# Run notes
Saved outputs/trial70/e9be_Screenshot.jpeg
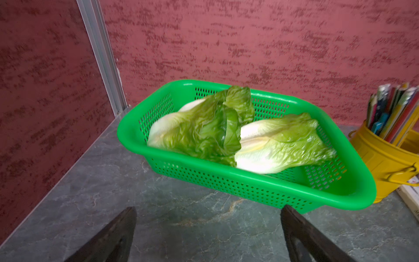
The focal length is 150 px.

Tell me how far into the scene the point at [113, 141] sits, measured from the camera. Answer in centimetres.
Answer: 34.3 cm
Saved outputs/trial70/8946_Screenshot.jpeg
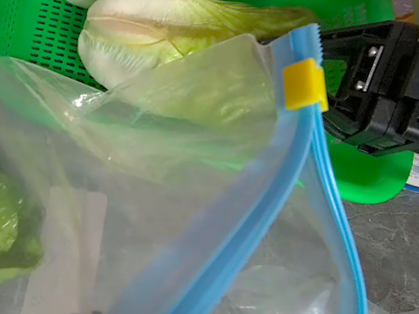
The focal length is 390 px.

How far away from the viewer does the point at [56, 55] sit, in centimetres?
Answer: 33.6 cm
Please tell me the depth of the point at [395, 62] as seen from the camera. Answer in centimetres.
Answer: 26.8 cm
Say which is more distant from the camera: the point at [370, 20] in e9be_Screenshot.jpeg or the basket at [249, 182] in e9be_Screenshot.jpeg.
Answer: the point at [370, 20] in e9be_Screenshot.jpeg
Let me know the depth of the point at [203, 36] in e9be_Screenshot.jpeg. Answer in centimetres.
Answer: 37.7 cm
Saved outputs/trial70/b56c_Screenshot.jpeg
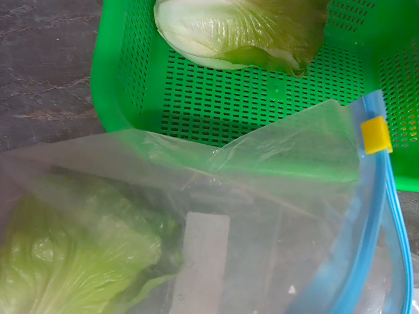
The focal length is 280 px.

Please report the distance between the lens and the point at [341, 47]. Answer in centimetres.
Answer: 40.5 cm
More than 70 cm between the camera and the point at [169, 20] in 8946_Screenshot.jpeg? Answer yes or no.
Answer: no
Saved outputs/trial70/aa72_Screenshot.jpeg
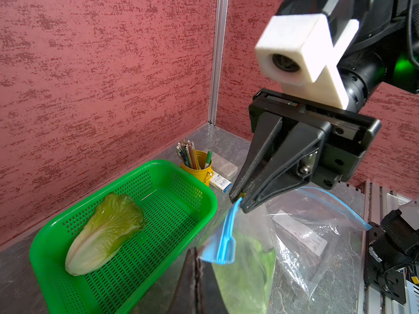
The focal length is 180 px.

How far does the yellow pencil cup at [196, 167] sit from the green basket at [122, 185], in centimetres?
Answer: 21.9 cm
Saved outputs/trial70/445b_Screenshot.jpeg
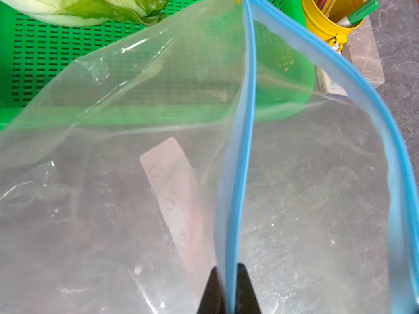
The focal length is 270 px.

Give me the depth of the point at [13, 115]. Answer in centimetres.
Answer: 21.2 cm
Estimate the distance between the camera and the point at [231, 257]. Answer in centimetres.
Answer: 8.6 cm
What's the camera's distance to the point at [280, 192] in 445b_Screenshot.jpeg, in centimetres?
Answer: 36.7 cm
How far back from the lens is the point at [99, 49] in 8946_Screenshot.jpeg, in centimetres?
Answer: 29.9 cm
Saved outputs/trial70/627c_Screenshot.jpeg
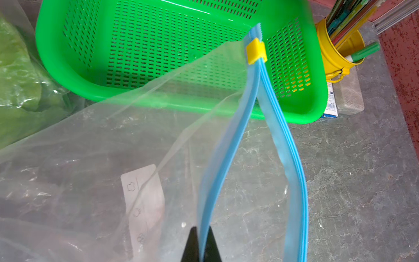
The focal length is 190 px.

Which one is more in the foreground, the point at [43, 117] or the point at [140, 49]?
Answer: the point at [43, 117]
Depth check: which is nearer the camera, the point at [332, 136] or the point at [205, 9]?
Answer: the point at [205, 9]
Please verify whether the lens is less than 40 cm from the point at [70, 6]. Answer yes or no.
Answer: yes
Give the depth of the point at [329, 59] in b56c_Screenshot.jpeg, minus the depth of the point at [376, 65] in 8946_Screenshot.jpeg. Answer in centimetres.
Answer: 12.4 cm
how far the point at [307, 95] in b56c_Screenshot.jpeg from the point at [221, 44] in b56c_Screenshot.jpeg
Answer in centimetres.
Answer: 14.2 cm
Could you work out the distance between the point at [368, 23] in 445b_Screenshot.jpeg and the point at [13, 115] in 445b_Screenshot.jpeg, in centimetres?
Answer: 52.4 cm
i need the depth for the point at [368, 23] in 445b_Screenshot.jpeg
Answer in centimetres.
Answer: 43.7 cm
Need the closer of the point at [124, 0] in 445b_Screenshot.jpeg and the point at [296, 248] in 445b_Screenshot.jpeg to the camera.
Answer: the point at [124, 0] in 445b_Screenshot.jpeg
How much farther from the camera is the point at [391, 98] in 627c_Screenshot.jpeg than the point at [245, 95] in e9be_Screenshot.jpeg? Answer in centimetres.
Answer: 25.2 cm
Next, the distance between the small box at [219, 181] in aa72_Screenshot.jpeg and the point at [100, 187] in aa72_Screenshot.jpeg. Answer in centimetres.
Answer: 42.5 cm
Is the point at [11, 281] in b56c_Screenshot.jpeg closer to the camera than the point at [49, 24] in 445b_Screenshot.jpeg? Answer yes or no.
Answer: yes
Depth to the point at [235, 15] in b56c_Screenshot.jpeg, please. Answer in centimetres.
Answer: 29.1 cm
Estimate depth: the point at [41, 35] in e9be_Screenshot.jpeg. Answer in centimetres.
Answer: 25.8 cm
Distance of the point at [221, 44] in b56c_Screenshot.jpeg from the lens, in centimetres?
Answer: 30.6 cm
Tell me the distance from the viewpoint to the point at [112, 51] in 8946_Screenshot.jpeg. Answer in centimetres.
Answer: 29.9 cm
